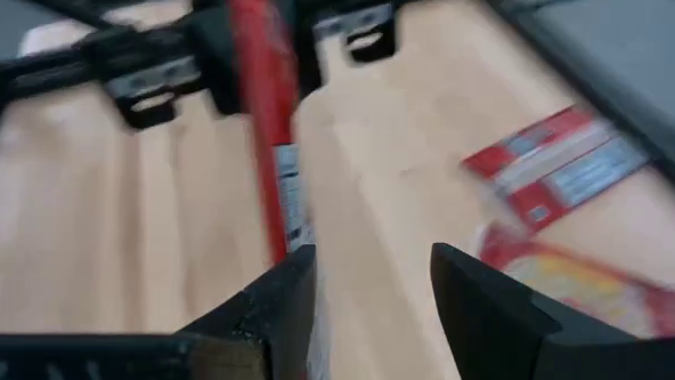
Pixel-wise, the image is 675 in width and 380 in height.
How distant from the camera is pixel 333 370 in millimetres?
297

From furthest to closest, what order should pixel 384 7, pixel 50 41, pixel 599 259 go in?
1. pixel 50 41
2. pixel 599 259
3. pixel 384 7

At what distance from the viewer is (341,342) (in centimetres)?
30.9

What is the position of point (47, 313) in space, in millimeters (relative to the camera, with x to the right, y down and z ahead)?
(-268, 114, 336)

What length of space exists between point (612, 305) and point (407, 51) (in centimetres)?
38.9

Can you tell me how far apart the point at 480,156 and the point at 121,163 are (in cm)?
41.3

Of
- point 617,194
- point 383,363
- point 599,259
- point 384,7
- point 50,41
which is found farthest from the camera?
point 50,41

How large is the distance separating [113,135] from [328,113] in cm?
27.2

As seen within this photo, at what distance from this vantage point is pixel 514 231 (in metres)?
0.358

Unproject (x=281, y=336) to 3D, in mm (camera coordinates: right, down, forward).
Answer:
(-10, 26, 65)

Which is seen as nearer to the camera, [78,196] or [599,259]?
[599,259]

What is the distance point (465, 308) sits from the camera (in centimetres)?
8.3

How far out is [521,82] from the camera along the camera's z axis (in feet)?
1.572

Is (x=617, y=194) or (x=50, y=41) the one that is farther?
(x=50, y=41)

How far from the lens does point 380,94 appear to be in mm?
480

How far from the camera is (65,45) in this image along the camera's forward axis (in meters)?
0.554

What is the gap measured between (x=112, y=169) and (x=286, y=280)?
0.436 m

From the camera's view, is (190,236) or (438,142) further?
(438,142)

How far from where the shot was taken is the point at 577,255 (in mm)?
342

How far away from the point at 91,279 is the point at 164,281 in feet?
0.242

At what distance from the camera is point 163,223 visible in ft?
1.264

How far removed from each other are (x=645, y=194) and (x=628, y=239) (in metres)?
0.063

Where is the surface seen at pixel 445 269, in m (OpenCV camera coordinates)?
(0.027, 0.020, 0.093)
